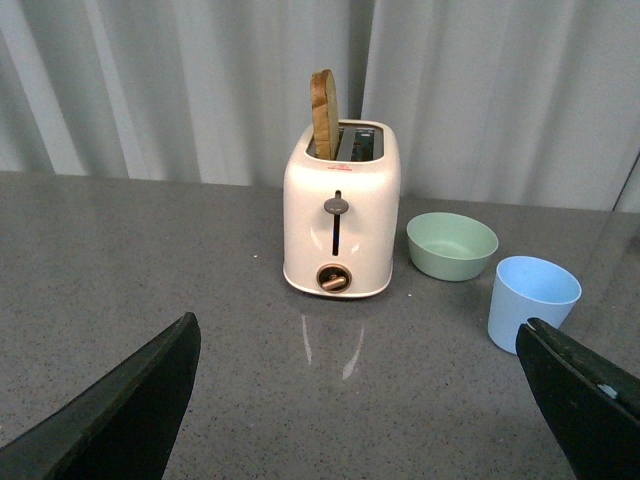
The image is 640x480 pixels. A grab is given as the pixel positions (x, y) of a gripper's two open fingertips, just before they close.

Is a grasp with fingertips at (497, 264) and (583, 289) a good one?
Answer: No

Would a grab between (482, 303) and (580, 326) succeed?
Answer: Yes

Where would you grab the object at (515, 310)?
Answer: [[484, 286], [578, 318]]

